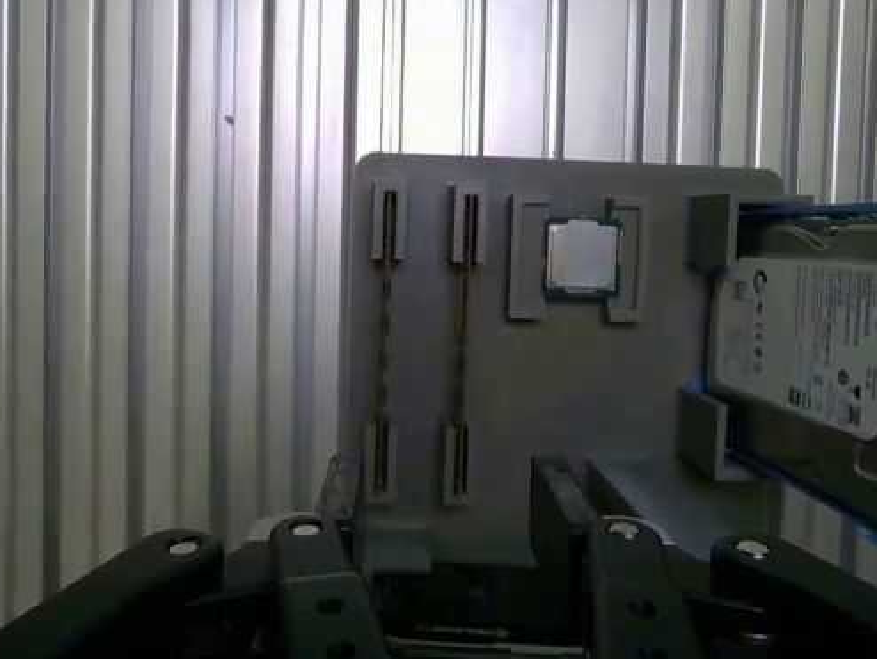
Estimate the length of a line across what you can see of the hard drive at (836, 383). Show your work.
Real size ≈ 9.8 cm
Opposite edges: (836, 221), (836, 500)
Apparent size = 500 - 221 = 279 px
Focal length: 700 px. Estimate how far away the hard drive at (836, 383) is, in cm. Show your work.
Distance from the camera = focal length × real size / apparent size = 700 × 9.8 / 279 = 24.6 cm
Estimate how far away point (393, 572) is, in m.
0.298
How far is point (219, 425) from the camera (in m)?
0.337
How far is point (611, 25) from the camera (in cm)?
33.7
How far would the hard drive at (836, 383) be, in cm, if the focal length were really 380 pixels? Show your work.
Distance from the camera = focal length × real size / apparent size = 380 × 9.8 / 279 = 13.3 cm
